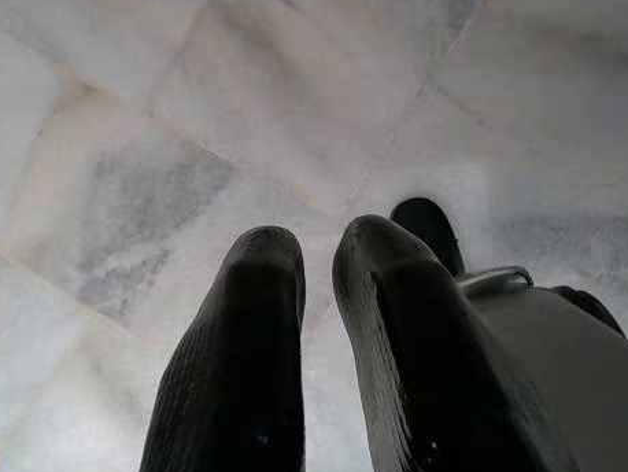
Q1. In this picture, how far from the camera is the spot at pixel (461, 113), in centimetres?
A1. 64.3 cm

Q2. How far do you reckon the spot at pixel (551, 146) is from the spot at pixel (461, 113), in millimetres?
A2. 106 mm

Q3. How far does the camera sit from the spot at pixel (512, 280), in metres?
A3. 0.307 m

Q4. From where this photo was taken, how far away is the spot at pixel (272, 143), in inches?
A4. 26.3 in

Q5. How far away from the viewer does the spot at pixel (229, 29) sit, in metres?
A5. 0.663 m

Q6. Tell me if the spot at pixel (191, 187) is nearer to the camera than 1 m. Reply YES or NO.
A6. YES

